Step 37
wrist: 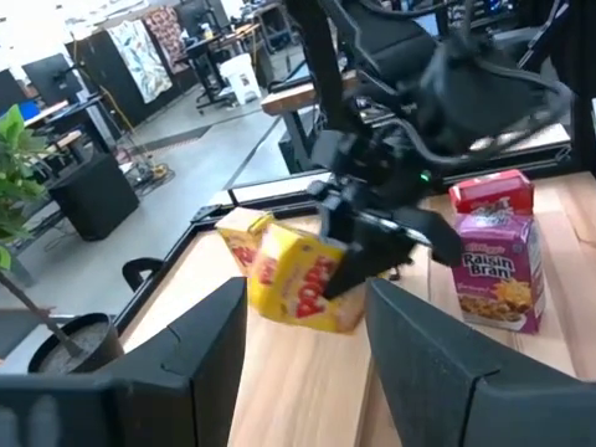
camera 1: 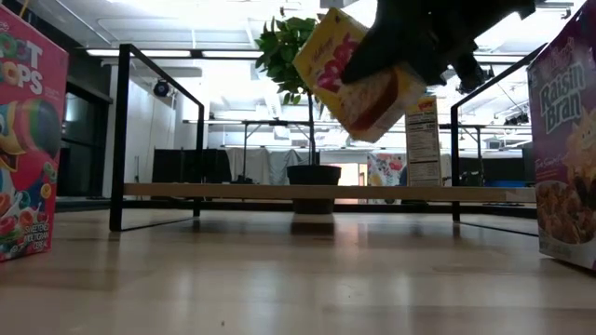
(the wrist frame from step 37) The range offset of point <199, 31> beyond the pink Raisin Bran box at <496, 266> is 5.236 metres.
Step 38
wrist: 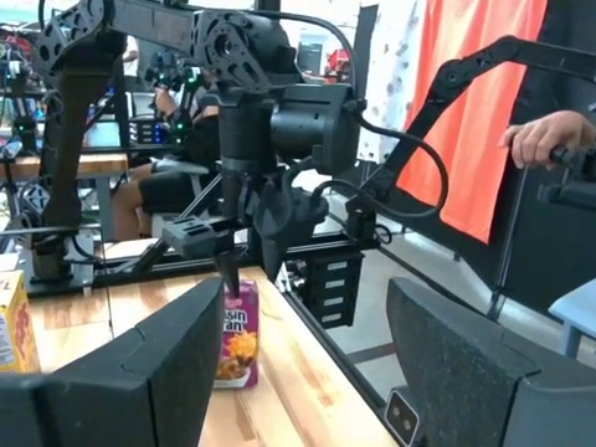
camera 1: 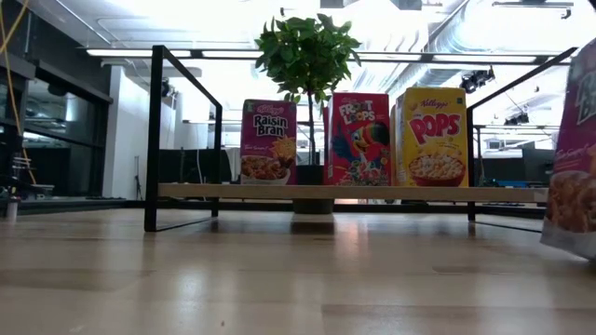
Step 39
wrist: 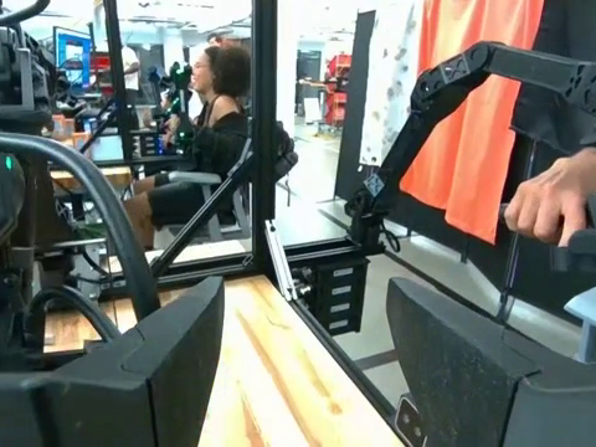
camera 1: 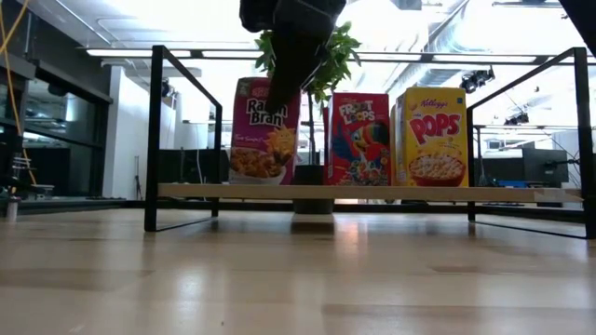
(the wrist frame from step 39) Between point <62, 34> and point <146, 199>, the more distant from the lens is point <62, 34>.
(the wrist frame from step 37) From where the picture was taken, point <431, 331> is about 0.075 metres away.
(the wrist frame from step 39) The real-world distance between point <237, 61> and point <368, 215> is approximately 1.536 metres.
